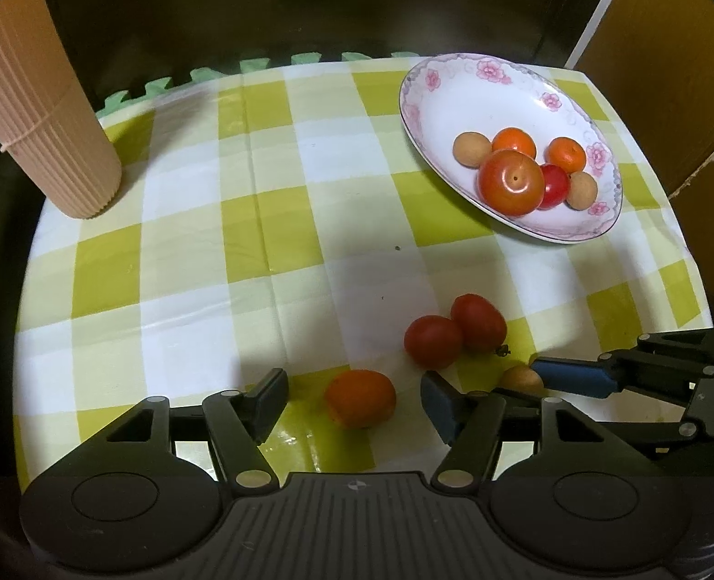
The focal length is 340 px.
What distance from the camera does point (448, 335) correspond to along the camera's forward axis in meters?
0.163

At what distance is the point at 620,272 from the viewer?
21.0 centimetres

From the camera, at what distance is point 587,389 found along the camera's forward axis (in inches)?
5.45

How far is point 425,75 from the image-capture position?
21.7 cm

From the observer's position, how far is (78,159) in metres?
0.140

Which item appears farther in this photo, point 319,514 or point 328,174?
point 328,174

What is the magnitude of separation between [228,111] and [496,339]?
241 mm

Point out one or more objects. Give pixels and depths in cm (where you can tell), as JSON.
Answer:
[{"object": "tall pink ribbed cylinder", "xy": [51, 127]}, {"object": "small orange", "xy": [359, 398], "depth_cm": 14.2}, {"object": "cardboard box", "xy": [655, 81]}, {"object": "small brown fruit", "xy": [521, 379], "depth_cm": 16.0}, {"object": "yellow-and-white cloth", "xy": [266, 219], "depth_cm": 19.6}, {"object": "white floral plate", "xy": [449, 81], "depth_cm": 23.1}]

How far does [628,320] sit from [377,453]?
0.207 metres

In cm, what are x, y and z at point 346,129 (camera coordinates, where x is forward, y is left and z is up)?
(22.5, 0.8, 11.4)

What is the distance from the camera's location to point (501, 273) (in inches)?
7.85

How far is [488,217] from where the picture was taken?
8.37 inches

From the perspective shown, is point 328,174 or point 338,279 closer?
point 338,279

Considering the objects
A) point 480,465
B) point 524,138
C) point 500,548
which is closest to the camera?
point 500,548

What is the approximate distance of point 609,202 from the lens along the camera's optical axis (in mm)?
195

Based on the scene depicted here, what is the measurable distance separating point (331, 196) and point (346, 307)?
7.1 cm

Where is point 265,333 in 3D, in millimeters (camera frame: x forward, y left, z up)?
(173, 48, -22)

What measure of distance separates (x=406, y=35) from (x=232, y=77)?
0.159m
